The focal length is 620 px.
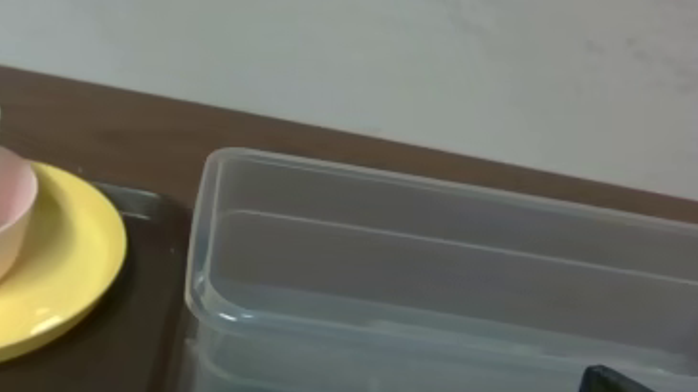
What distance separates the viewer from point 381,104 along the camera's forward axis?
0.602 meters

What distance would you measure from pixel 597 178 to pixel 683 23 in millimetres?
157

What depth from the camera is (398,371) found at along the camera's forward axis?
0.767ft

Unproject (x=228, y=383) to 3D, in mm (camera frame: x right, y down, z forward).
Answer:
(-46, 71, 232)

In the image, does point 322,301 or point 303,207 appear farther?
point 322,301

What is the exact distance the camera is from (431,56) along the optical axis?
0.582 meters

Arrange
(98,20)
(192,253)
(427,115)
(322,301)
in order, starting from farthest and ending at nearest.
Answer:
(427,115) → (98,20) → (322,301) → (192,253)

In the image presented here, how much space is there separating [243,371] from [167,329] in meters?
0.110

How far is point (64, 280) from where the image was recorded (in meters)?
0.324

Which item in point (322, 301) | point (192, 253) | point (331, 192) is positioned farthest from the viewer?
point (322, 301)

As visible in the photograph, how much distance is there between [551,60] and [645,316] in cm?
26.8

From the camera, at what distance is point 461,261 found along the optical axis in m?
0.369

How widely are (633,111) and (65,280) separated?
52.6 centimetres

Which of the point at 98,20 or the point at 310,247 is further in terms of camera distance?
the point at 98,20

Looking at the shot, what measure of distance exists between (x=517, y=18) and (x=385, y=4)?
0.379 feet

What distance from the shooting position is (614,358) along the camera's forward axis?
406 mm

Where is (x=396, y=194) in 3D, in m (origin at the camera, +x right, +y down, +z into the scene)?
(0.024, -0.001, 0.331)

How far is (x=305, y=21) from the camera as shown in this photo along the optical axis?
558 millimetres

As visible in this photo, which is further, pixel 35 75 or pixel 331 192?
pixel 35 75

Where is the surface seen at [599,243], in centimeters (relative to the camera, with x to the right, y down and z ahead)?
(13.7, 2.7, 36.7)

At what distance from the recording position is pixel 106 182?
1.427ft

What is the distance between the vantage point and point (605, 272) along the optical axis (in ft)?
1.251

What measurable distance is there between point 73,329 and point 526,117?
46.1cm
